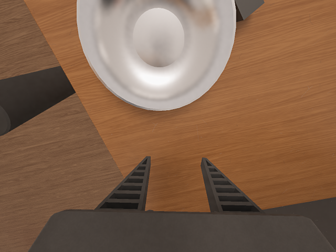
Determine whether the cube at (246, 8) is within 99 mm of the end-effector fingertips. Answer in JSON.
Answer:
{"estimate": false}
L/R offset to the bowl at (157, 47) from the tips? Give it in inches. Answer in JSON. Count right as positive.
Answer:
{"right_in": -1.0}
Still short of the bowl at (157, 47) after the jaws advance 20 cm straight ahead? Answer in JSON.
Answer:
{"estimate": false}
